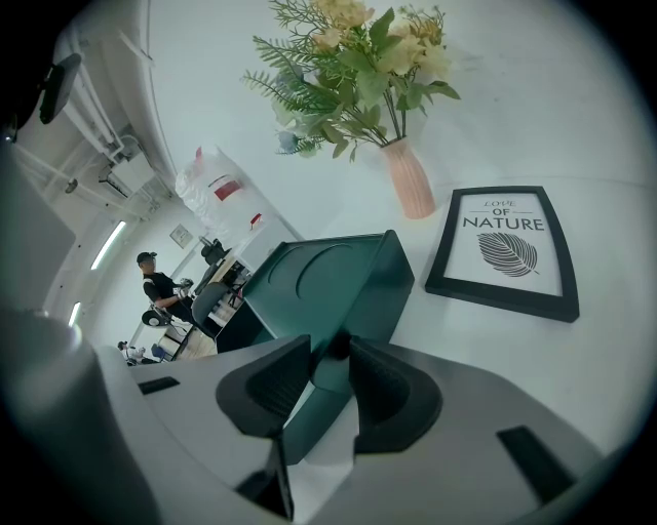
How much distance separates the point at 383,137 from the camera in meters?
0.188

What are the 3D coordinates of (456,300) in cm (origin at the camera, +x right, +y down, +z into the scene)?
(12.6, 4.1, 12.7)

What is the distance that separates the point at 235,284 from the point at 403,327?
323.2 cm

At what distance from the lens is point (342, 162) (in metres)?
0.353

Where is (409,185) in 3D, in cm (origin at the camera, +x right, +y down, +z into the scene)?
(12.0, -11.4, 20.8)

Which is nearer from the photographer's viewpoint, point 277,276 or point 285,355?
point 285,355

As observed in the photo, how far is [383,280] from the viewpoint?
0.410 ft

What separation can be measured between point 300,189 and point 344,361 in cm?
54.7

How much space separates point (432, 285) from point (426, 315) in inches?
1.23

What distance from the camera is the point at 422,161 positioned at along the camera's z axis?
24.9 centimetres

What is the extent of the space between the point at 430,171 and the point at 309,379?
0.377 metres

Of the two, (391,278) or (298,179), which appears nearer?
(391,278)

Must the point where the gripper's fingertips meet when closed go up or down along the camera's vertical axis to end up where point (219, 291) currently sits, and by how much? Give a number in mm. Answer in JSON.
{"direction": "down", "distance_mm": 234}

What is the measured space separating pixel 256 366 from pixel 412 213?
282mm

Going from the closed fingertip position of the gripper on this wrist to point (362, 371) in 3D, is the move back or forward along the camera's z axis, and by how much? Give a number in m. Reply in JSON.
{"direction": "back", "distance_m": 0.023}

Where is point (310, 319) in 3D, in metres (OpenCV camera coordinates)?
(-0.018, 0.055, 0.137)

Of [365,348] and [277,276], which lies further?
[277,276]

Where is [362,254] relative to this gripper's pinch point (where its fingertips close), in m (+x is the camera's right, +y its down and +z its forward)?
(0.040, -0.058, 0.045)

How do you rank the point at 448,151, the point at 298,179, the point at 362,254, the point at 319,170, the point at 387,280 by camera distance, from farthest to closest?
the point at 298,179 → the point at 319,170 → the point at 448,151 → the point at 362,254 → the point at 387,280

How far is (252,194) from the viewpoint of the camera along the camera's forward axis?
71.8 centimetres

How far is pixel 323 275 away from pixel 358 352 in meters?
0.094

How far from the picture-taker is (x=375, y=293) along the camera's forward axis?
0.388ft

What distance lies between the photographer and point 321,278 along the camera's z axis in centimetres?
16.6

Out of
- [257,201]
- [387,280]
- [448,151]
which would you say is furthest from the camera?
[257,201]

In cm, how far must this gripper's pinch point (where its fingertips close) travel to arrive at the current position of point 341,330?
1.5

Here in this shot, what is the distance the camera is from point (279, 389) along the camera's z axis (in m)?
0.069

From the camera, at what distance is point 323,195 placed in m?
0.487
